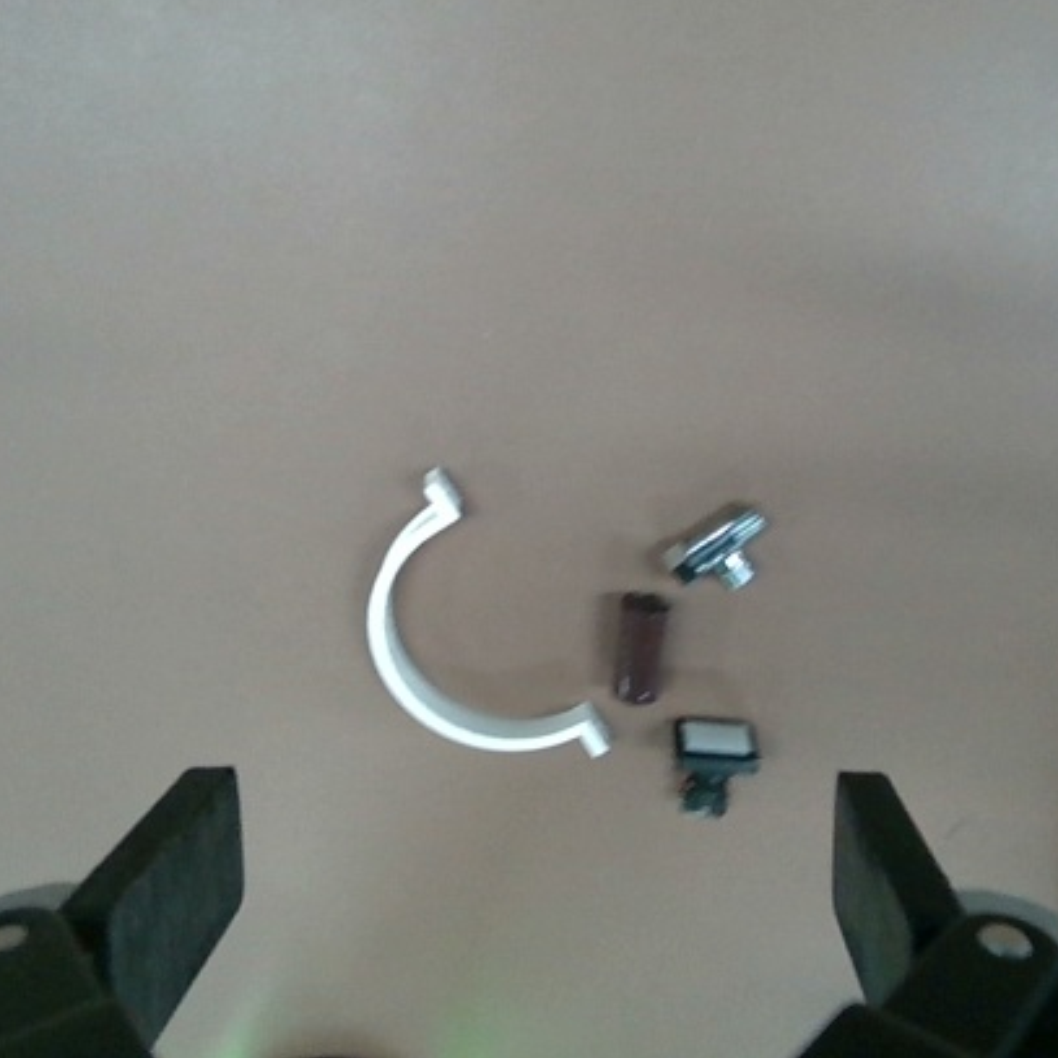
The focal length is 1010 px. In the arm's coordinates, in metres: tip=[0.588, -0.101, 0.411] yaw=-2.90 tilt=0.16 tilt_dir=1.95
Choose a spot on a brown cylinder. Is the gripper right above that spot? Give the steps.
Brown cylinder: at (640, 638)
Spot straight below the gripper: (565, 381)
Error right in the image ≈ 0.039 m
Error up in the image ≈ -0.151 m
Image right, in the arm's axes = (cos(yaw), sin(yaw)) = (cos(-2.90), sin(-2.90)) = (-0.971, -0.239)
Image up, in the arm's axes = (-sin(yaw), cos(yaw)) = (0.239, -0.971)
Move = error right × image right + error up × image up = 0.039 × (-0.971, -0.239) + (-0.151) × (0.239, -0.971) = (-0.074, 0.137) m
Target = tip + move = (0.588, -0.101) + (-0.074, 0.137) = (0.514, 0.036) m
Distance to move = √((-0.074)² + 0.137²) = 0.156 m
Lined up (within 0.02 m)? 0.156 ≥ 0.02, so no
